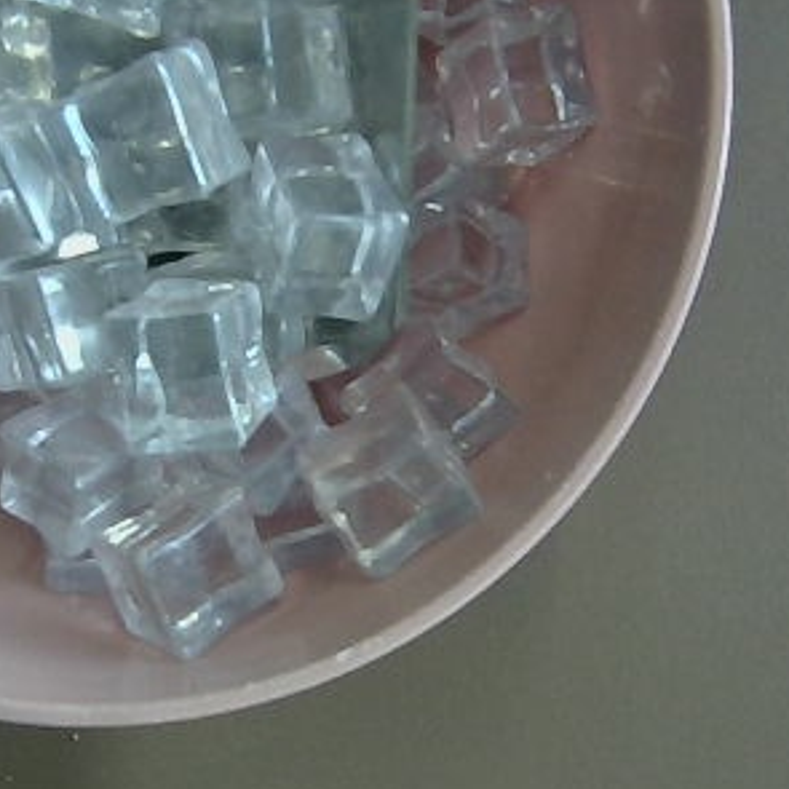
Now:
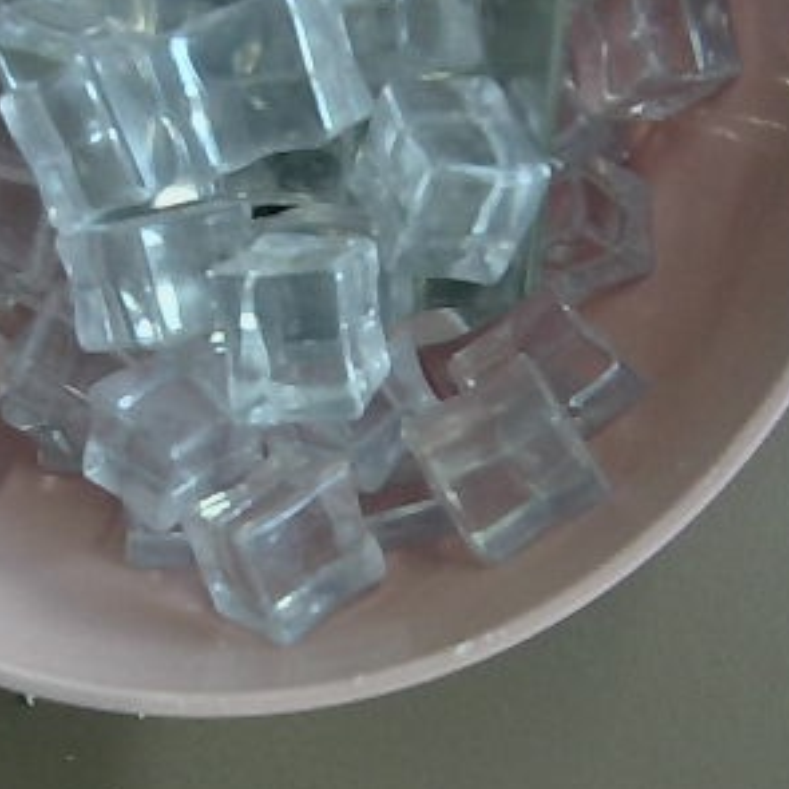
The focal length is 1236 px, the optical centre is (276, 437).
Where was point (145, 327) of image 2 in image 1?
[47, 368]
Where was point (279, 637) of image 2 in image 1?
[181, 653]
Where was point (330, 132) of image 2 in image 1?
[206, 187]
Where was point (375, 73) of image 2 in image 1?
[252, 132]
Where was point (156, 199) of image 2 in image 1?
[58, 250]
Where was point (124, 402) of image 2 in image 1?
[36, 438]
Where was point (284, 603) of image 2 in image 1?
[188, 620]
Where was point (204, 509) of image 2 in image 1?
[111, 535]
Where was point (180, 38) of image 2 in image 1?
[72, 104]
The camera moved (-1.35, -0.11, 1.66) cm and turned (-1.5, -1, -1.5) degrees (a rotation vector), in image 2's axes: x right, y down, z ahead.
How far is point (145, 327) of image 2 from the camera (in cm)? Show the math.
Match in image 1: (47, 368)
Lens distortion: small
Corrected for the turn = (47, 368) rotated by (1.5, 1, 1.5) degrees = (71, 330)
Parallax in x = 71 − 145 = -74 px
Pixels from centre = 71 − 276 = -205 px
Depth = (focal length × move right − pixels from centre × move ahead) ÷ parallax = (1236 × (-1.35) − (-205) × 1.66) ÷ (-74) = (-1668.6 − (-340.3)) ÷ (-74) = -1328.3 ÷ (-74) = 17.9 cm
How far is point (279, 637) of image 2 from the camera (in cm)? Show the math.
Match in image 1: (181, 653)
Lens distortion: small
Corrected for the turn = (181, 653) rotated by (1.5, 1, 1.5) degrees = (198, 617)
Parallax in x = 198 − 279 = -81 px
Pixels from centre = 198 − 276 = -78 px
Depth = (focal length × move right − pixels from centre × move ahead) ÷ parallax = (1236 × (-1.35) − (-78) × 1.66) ÷ (-81) = (-1668.6 − (-129.48)) ÷ (-81) = -1539.12 ÷ (-81) = 19.0 cm
